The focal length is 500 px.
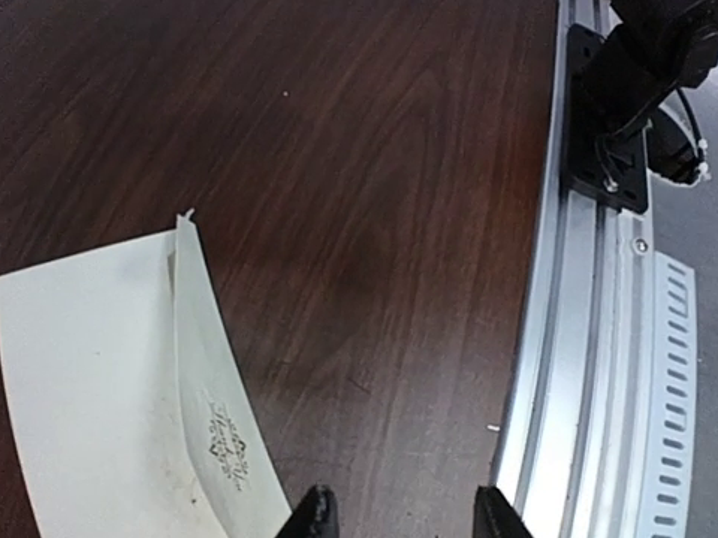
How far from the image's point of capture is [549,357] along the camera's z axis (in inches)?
9.94

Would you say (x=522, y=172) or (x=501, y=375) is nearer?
(x=501, y=375)

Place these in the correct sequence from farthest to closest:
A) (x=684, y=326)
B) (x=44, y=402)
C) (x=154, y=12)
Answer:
1. (x=154, y=12)
2. (x=684, y=326)
3. (x=44, y=402)

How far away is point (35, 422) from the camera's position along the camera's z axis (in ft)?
0.614

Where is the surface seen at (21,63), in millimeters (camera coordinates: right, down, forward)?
(-226, -131, 264)

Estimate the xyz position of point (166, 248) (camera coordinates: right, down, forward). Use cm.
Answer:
(-9.4, -0.9, 23.5)

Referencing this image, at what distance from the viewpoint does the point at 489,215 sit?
0.284 m

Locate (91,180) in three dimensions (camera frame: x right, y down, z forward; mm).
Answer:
(-144, -46, 242)

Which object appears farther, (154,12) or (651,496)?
(154,12)

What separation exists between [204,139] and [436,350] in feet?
0.555

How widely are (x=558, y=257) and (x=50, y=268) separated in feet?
0.912

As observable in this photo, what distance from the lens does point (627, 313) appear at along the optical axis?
273mm

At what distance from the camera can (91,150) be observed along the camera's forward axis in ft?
0.820

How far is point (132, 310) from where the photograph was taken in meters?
0.219

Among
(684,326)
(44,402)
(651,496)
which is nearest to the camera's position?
(44,402)

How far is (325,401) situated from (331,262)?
0.070 m

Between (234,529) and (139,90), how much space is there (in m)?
0.245

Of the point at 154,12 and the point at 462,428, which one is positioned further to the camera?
the point at 154,12

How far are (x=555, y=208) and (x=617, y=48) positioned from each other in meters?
0.126

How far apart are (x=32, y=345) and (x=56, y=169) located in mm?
99

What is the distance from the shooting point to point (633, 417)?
244 millimetres

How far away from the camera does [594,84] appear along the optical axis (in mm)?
321

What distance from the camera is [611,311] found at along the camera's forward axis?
0.893 feet
